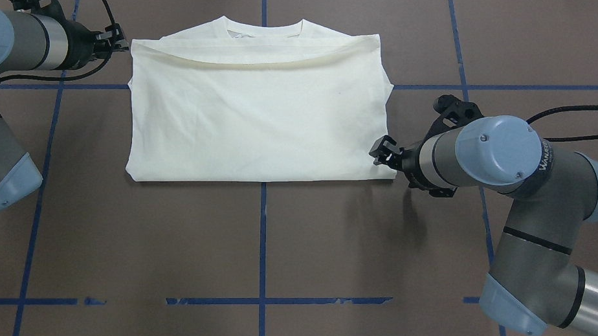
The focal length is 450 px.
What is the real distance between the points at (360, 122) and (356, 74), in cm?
10.9
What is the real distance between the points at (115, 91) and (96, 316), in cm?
41.5
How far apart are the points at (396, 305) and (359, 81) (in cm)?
41.7
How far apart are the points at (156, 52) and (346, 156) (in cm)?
42.8
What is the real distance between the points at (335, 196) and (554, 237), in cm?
37.3
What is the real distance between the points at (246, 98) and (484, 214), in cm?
48.8
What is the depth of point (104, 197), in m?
0.819
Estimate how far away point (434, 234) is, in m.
0.798
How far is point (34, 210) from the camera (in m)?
0.806
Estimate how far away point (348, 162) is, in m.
0.820
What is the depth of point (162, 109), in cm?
85.6
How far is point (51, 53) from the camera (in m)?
0.597
